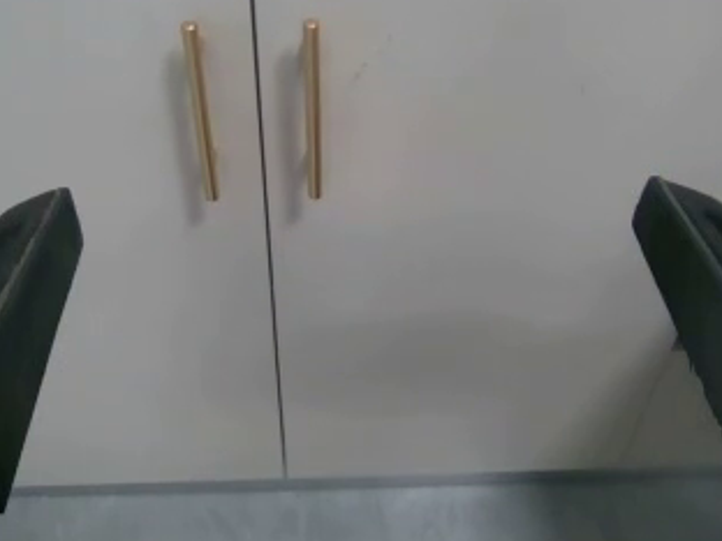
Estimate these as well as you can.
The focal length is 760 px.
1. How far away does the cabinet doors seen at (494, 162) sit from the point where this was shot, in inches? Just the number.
24.7
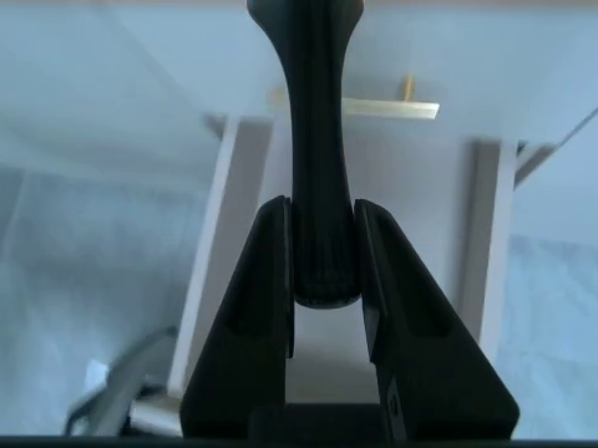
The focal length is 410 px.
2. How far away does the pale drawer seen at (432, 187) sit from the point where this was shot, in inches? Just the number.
23.4
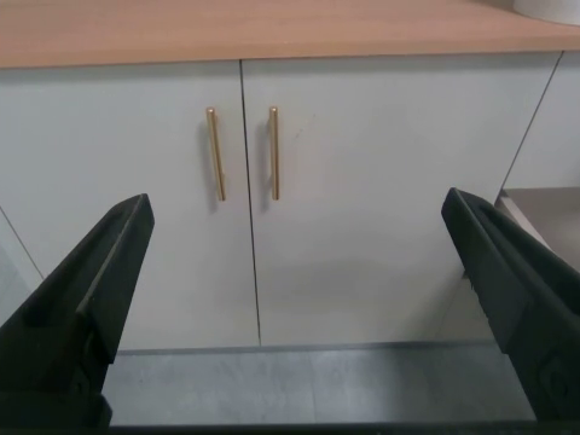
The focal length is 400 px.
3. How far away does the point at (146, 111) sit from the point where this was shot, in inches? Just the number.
20.5
